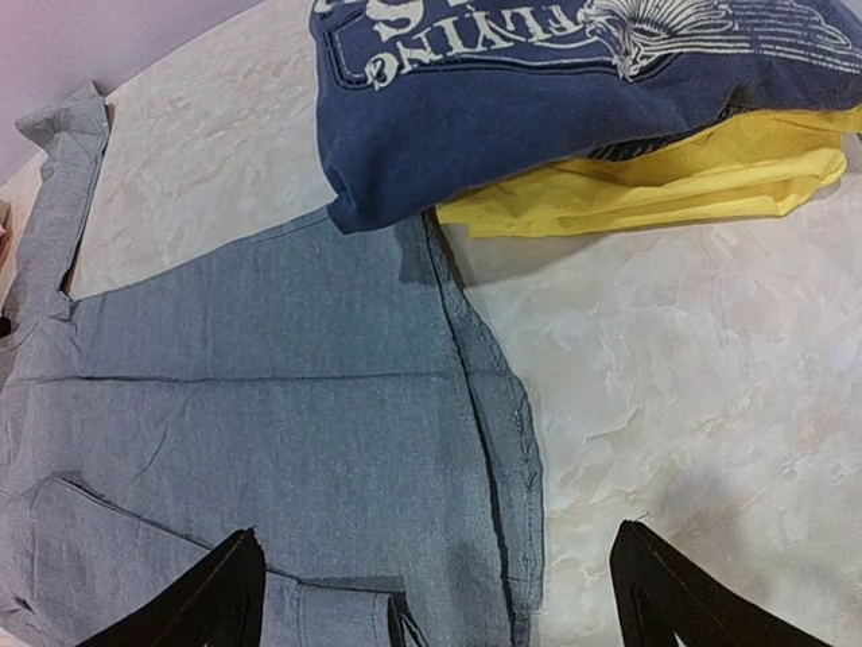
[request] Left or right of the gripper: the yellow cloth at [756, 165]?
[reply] Right, no doubt.
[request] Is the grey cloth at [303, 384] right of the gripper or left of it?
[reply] Left.
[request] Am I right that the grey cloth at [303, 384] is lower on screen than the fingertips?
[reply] Nope.
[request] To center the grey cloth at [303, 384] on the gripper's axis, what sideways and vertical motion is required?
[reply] It's 67 millimetres to the left and 39 millimetres down.
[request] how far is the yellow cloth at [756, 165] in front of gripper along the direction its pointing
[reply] Roughly 130 millimetres ahead of the tips.
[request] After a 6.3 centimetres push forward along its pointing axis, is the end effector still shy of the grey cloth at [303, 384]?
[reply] yep
